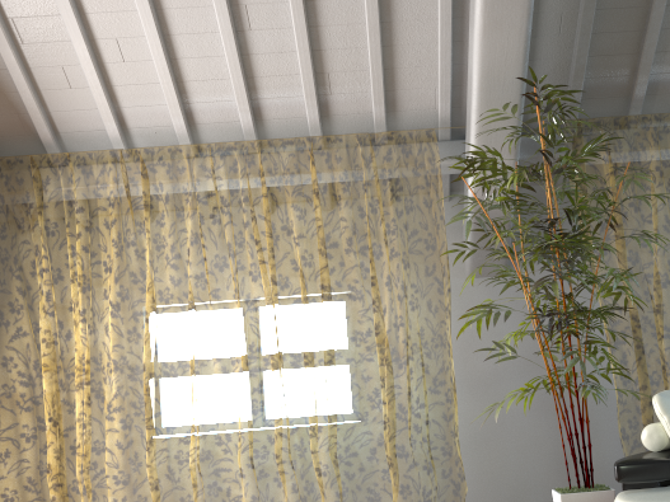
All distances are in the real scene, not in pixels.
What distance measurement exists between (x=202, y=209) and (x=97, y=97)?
838cm

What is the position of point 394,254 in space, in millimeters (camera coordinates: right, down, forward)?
(744, 48, 13972)

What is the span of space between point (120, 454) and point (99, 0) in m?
9.93

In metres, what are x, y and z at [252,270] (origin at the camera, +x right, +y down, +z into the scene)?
(-1.07, 0.25, 14.97)

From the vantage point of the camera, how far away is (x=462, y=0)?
6.64 metres

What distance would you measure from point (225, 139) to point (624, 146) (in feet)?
21.7

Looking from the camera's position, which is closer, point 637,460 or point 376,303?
point 637,460

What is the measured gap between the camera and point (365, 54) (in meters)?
7.00

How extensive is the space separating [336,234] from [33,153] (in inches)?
287

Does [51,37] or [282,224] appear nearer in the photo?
[51,37]

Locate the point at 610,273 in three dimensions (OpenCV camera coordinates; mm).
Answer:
(1441, 119, 5787)

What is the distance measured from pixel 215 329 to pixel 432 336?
3.09m

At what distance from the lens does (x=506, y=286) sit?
6691 mm

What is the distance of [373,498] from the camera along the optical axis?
1392 cm

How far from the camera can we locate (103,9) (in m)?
6.65

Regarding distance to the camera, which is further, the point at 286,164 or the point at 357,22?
the point at 286,164

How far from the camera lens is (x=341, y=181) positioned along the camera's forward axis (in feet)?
47.4

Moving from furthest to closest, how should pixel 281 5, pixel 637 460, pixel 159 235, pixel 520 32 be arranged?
pixel 159 235
pixel 281 5
pixel 520 32
pixel 637 460

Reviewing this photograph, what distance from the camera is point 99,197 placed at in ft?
52.4

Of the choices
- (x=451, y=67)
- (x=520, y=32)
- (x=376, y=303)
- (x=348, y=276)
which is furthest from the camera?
(x=376, y=303)

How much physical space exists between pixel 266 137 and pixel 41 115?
1.41m

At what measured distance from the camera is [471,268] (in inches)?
316

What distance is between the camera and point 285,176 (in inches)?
577
